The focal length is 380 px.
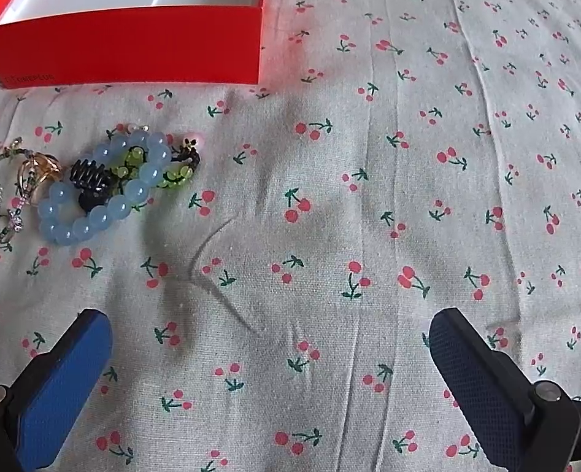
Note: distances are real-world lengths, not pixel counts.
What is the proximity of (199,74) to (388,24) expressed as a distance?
0.14 meters

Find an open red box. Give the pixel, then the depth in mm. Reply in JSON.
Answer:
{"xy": [126, 48], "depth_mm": 172}

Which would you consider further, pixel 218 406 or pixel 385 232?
pixel 385 232

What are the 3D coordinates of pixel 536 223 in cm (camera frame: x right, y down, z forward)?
(14.5, -0.5, 18.8)

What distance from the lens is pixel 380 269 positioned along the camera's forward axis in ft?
0.56

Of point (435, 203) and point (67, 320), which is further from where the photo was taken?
point (435, 203)

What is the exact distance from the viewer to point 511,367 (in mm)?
75

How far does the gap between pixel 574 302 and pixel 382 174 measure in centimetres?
14.0

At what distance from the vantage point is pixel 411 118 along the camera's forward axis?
20.1 cm

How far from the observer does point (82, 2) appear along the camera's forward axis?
0.18 metres

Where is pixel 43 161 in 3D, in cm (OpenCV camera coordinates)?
(-13.5, -3.8, 17.3)

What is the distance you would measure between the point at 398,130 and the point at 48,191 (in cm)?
19.7

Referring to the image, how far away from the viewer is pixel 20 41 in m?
0.15

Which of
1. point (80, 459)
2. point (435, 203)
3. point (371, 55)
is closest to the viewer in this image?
point (80, 459)

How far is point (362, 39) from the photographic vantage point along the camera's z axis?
21.9 cm

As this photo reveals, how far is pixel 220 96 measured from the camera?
197 millimetres

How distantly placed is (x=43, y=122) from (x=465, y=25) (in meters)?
0.30

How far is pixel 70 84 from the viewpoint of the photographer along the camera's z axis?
0.641ft

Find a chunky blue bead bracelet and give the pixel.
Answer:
[101, 212]
